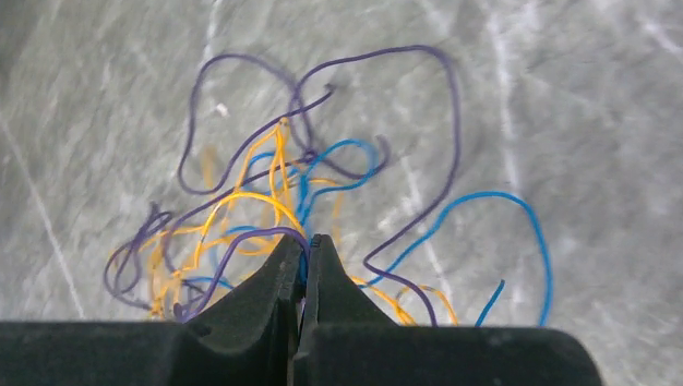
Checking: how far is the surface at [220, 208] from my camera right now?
From the lens, the surface at [220, 208] is about 260 millimeters away.
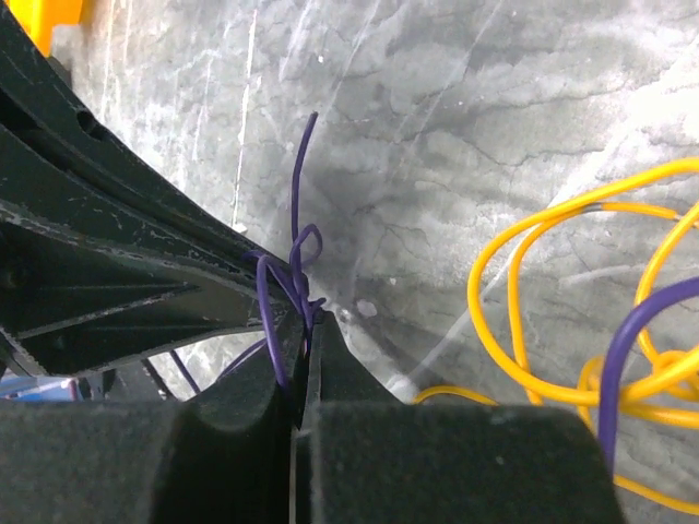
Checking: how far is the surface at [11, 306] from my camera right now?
From the lens, the surface at [11, 306] is about 121 millimeters away.
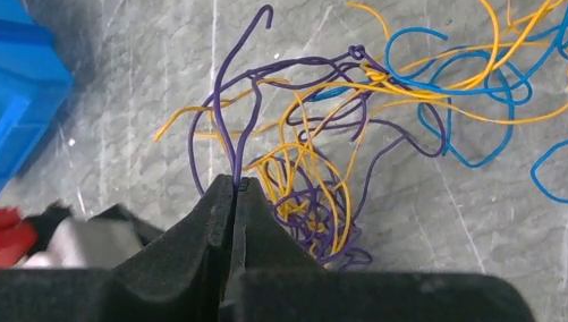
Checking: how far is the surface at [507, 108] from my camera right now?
From the lens, the surface at [507, 108] is about 264 millimeters away.
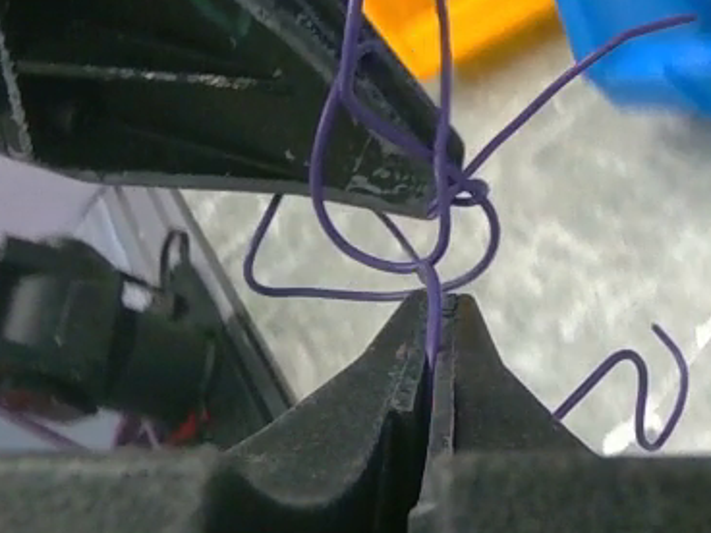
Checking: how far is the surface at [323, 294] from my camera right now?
From the lens, the surface at [323, 294] is about 482 millimeters away.
